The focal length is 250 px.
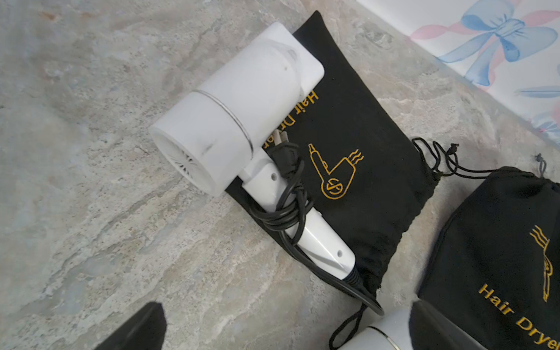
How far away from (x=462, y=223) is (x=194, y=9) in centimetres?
38.3

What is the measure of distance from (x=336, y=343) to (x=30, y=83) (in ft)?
1.075

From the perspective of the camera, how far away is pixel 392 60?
0.357 m

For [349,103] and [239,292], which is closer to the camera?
[239,292]

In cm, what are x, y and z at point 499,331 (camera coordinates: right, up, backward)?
(25.4, -16.9, -29.0)

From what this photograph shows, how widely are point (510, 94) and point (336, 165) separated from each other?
17.02 inches

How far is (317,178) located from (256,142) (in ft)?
0.321

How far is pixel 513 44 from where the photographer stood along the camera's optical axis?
377 millimetres

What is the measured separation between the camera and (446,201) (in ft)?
1.136

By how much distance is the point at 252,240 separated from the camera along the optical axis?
0.236m

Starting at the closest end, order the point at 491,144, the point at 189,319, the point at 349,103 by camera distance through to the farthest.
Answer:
the point at 189,319 < the point at 349,103 < the point at 491,144

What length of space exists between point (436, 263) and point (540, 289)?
9.9cm

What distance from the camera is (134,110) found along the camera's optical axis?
0.715 feet

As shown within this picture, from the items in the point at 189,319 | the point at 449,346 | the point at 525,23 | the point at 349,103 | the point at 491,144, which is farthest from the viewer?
the point at 491,144

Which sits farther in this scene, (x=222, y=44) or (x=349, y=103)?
(x=349, y=103)

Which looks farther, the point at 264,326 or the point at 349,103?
the point at 349,103

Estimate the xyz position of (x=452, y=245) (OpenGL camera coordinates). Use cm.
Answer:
(21.3, -8.2, -31.1)

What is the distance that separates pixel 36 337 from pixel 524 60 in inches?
25.83

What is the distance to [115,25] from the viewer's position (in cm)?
22.5

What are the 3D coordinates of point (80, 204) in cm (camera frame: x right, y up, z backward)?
(-14.7, -2.0, -19.3)

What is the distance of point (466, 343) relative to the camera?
72 mm

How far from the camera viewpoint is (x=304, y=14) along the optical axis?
1.015 feet

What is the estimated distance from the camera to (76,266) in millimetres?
186
